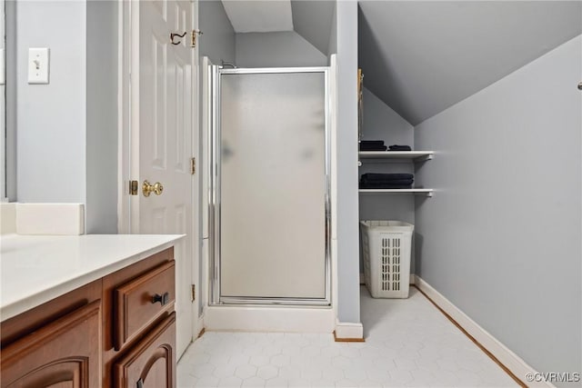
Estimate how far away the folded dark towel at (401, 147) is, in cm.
273.9
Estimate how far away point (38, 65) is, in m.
0.984
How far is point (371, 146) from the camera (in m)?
2.740
